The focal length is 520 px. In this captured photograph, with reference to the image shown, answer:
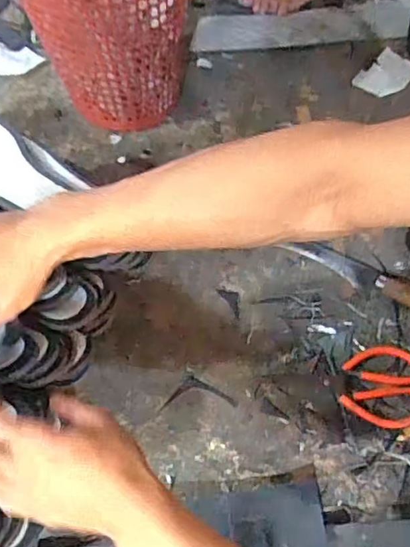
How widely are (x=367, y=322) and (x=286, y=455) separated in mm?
216

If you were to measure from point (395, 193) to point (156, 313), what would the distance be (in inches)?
17.26

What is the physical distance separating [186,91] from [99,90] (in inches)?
5.73

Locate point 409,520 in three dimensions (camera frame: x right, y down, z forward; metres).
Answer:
(0.229, 0.278, 0.523)

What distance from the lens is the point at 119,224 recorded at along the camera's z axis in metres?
0.427

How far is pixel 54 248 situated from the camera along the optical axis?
1.438 ft

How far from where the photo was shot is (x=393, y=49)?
3.290ft

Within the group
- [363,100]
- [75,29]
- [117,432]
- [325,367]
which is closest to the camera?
[117,432]

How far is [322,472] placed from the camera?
57.7 centimetres

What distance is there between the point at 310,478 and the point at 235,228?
13.18 inches

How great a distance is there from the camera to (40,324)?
60.5 cm

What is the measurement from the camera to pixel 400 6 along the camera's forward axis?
1.080 metres

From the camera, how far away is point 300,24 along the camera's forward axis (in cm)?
104.9

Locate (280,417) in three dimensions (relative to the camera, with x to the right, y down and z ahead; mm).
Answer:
(95, 180, 614)

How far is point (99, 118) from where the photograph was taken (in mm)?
918

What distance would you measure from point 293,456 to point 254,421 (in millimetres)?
63

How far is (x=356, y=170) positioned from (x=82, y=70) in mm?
597

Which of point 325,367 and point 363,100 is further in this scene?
point 363,100

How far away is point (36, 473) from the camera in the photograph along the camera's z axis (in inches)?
14.48

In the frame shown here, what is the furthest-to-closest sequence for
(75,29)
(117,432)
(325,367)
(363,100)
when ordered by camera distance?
(363,100)
(75,29)
(325,367)
(117,432)

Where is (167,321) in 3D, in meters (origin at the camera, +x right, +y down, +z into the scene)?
(-0.045, 0.071, 0.705)

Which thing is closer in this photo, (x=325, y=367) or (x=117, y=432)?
(x=117, y=432)
